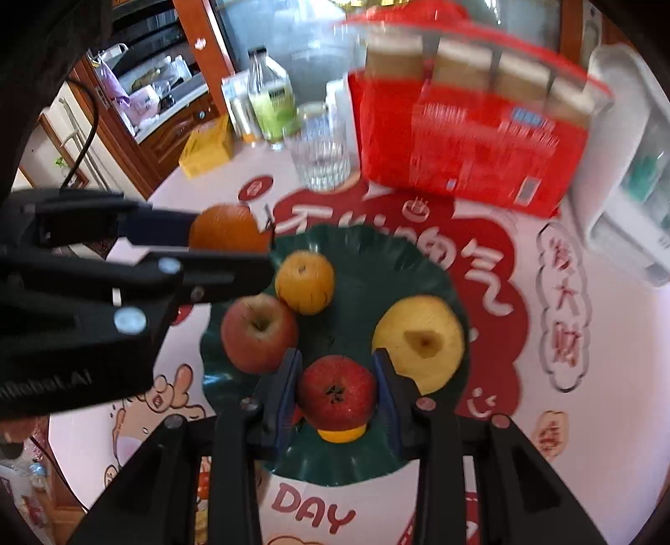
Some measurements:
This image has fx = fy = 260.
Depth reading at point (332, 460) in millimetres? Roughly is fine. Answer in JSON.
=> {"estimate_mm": 166}
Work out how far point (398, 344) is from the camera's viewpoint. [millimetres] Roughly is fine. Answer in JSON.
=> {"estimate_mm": 162}
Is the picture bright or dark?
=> Bright
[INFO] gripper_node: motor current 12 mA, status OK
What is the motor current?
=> 12 mA
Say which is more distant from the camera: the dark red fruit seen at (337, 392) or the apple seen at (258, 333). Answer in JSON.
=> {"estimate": "apple"}
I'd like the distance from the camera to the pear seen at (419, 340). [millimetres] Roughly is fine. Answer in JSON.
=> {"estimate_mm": 160}
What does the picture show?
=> A black gripper reaches over a dark green plate of fruit on a table with a pink and red printed cover, with a red package and a glass behind it.
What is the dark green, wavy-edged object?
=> A plate
